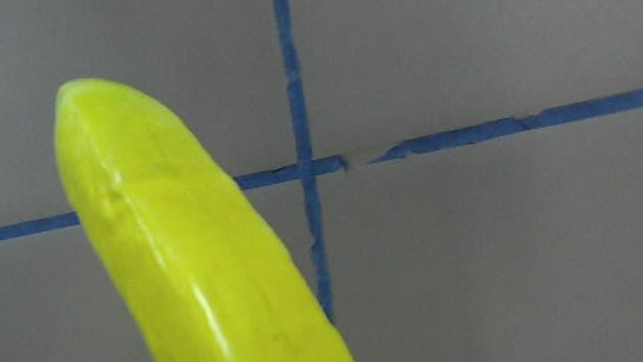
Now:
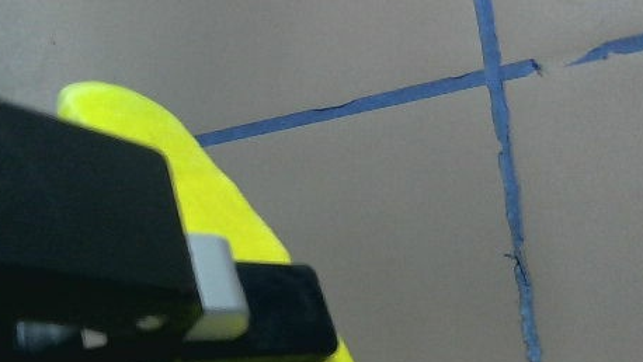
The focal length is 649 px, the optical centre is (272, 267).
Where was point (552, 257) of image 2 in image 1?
[357, 346]
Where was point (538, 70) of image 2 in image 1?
[344, 167]
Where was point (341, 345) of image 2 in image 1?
moved
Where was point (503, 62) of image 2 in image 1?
[314, 157]
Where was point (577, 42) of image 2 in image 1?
[378, 141]
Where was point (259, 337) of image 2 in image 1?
moved
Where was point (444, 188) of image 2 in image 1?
hidden
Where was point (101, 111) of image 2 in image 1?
moved
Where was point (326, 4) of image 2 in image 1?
[157, 91]
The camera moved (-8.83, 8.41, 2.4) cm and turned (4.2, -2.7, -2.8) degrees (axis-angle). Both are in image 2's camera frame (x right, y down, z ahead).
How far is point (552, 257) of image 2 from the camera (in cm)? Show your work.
Same point in image 1: (357, 346)
Lens distortion: small
Corrected for the turn = (357, 346) rotated by (-4.2, 2.7, 2.8) degrees = (384, 400)
Disparity in x = 384 - 552 = -168 px
Pixels from centre = 384 - 272 = 112 px
Depth = (focal length × move right - pixels from centre × move ahead) / disparity = (649 × (-8.83) - 112 × 2.4) / (-168) = (-5730.67 - 268.8) / (-168) = -5999.47 / (-168) = 35.7 cm
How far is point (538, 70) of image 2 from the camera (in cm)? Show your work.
Same point in image 1: (344, 167)
Lens distortion: small
Corrected for the turn = (344, 167) rotated by (-4.2, 2.7, 2.8) degrees = (378, 219)
Disparity in x = 378 - 538 = -160 px
Pixels from centre = 378 - 272 = 106 px
Depth = (focal length × move right - pixels from centre × move ahead) / disparity = (649 × (-8.83) - 106 × 2.4) / (-160) = (-5730.67 - 254.4) / (-160) = -5985.07 / (-160) = 37.4 cm
